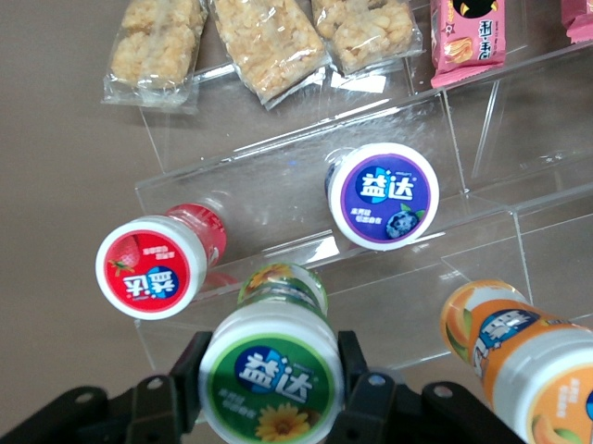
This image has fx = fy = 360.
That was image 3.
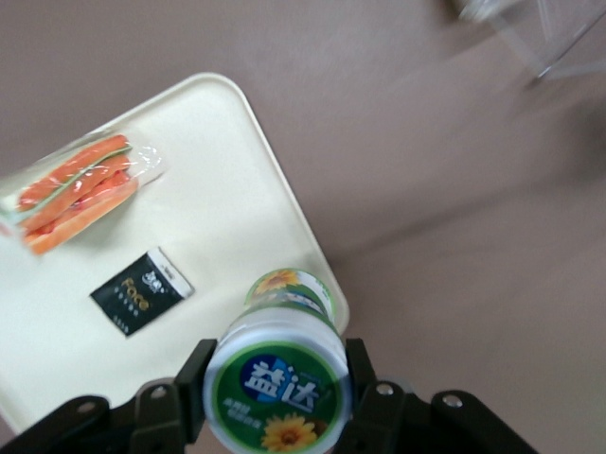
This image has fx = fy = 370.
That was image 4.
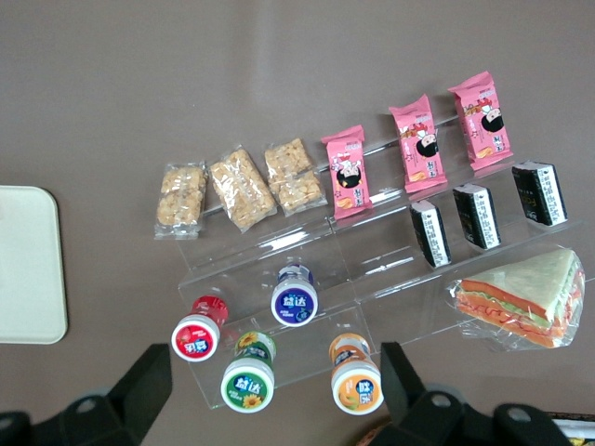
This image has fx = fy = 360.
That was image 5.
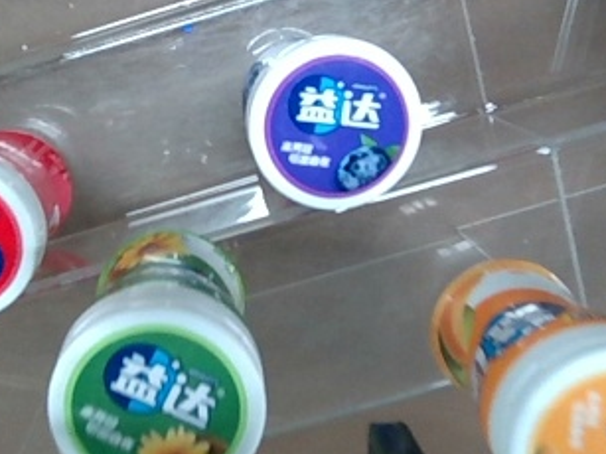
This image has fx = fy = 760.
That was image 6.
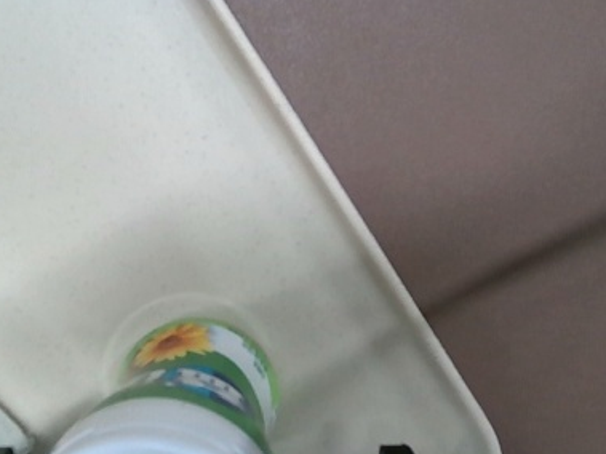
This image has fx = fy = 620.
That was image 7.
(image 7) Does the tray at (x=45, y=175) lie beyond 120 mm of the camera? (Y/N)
Y
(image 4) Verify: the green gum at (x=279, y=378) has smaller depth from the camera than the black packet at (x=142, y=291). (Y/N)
Y
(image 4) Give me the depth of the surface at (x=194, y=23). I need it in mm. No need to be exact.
298
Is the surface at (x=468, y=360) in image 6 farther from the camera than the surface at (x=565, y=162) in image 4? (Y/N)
N
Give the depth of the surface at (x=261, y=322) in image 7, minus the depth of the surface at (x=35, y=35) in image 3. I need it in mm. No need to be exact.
-136
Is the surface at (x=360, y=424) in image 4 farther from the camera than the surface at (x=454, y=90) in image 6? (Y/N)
N
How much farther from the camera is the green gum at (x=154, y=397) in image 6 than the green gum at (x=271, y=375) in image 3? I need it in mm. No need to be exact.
61
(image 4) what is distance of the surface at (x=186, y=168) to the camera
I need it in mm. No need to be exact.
323
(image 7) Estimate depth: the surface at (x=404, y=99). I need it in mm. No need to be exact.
186
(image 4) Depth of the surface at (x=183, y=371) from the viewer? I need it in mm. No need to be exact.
119
